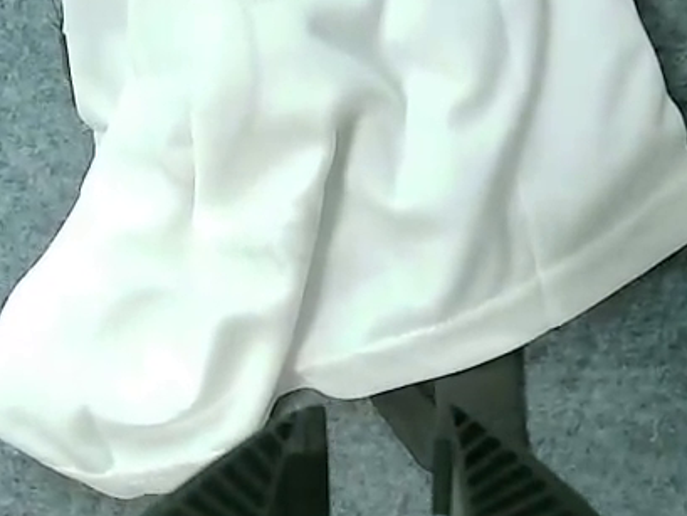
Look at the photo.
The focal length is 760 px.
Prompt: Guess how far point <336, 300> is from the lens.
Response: 8.9in

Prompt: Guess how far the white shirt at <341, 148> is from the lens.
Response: 8.1in

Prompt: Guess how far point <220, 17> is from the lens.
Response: 7.4in

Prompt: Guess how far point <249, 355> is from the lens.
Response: 8.8in

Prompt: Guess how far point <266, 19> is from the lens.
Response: 7.4in

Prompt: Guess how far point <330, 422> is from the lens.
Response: 9.9in

